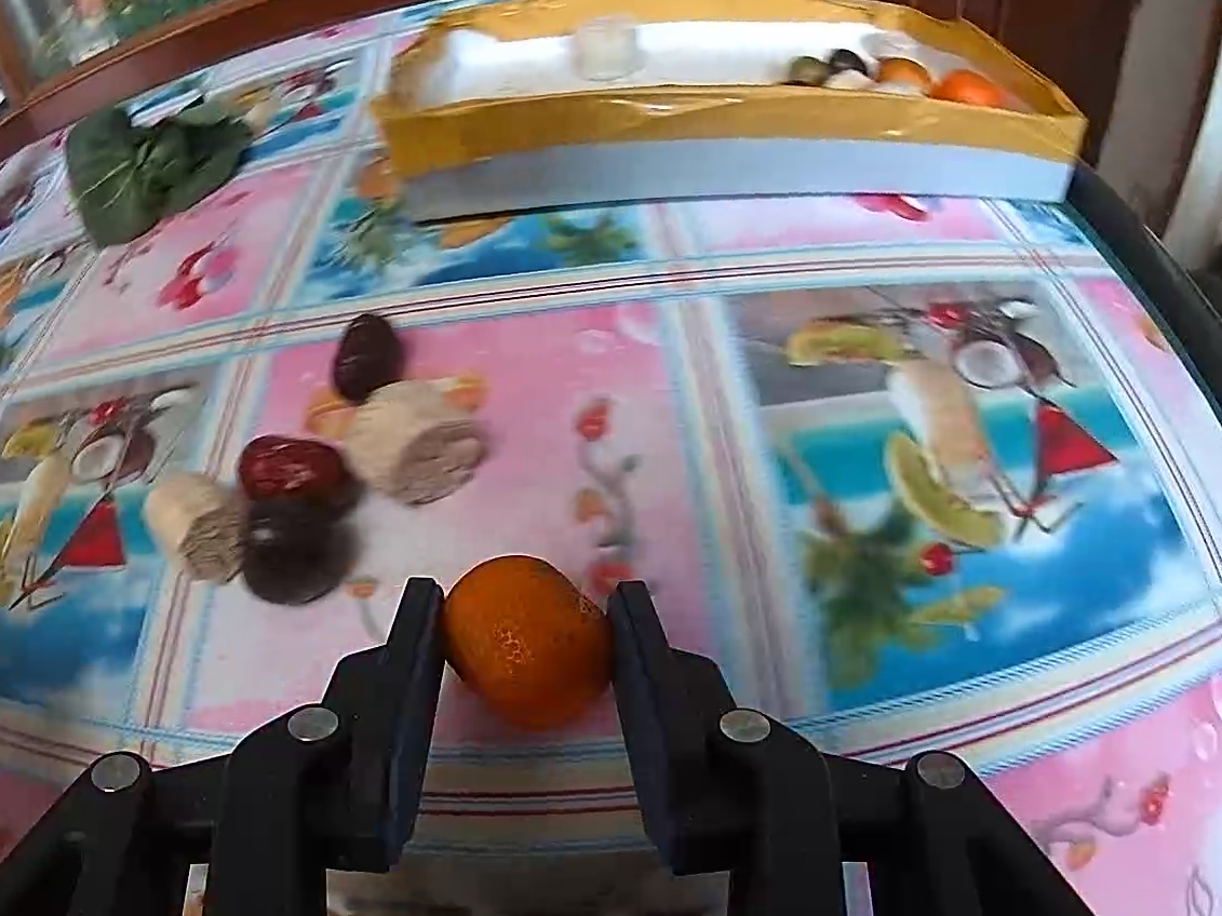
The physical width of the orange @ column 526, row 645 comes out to 33 millimeters.
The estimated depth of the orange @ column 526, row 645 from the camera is 105 millimeters.
